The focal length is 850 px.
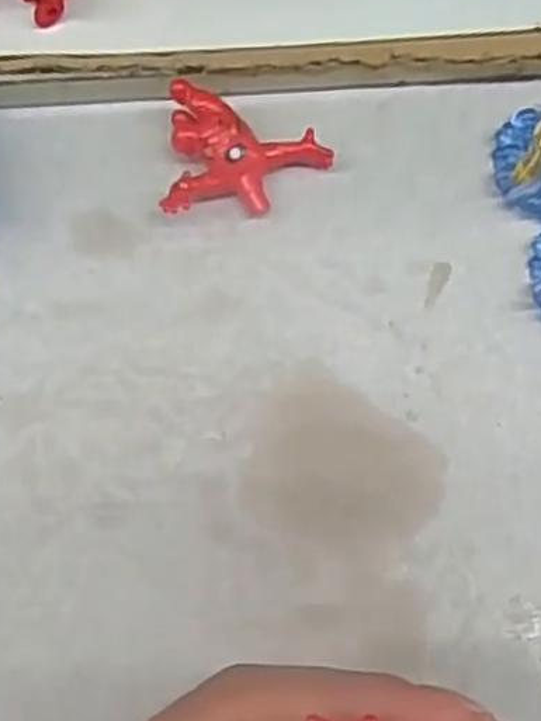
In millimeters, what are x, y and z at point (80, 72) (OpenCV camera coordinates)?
(-55, -83, 250)

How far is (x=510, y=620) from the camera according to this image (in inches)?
8.76

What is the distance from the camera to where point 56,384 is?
0.776 ft

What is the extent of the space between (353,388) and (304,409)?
0.01 m

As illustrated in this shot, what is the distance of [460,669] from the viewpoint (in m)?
0.22

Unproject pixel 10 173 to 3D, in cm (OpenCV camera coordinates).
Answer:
(-7.8, -5.6, 25.7)

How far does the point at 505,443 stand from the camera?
0.24 metres

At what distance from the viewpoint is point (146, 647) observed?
0.22 meters

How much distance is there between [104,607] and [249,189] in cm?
12.4

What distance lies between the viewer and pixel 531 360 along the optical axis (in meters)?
0.24

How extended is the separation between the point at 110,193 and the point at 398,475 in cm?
11.9

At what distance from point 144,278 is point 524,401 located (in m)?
0.11

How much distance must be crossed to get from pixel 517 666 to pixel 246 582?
7.4 cm

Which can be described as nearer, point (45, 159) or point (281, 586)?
point (281, 586)

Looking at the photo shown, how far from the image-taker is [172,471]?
0.23 meters

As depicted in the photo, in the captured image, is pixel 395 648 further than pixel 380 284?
No

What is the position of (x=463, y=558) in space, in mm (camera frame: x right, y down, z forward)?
(52, 54, 228)

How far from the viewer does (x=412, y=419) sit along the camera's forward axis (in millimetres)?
237

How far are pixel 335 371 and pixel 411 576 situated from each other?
6.0 cm

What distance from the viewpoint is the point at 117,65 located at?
249 millimetres
